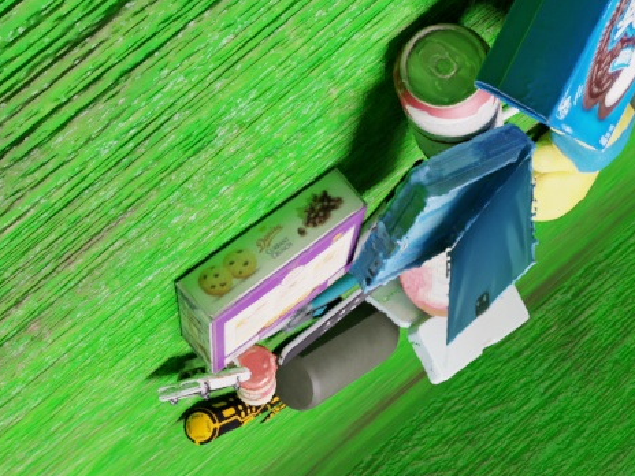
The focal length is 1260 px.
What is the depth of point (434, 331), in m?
1.377
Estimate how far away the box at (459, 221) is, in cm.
91.4
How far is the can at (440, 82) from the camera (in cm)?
85.9
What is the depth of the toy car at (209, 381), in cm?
105.6
